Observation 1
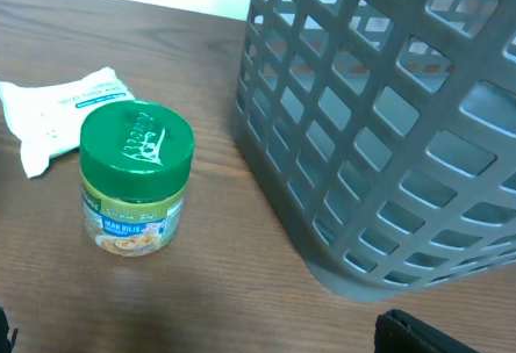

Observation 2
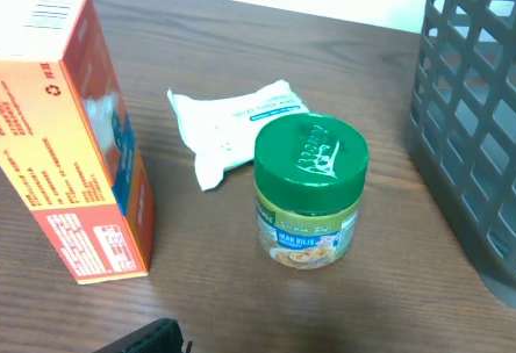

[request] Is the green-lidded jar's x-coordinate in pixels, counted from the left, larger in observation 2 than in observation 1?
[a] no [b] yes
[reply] [b] yes
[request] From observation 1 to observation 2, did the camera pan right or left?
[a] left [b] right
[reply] [a] left
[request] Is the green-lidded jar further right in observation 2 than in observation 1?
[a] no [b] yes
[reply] [b] yes
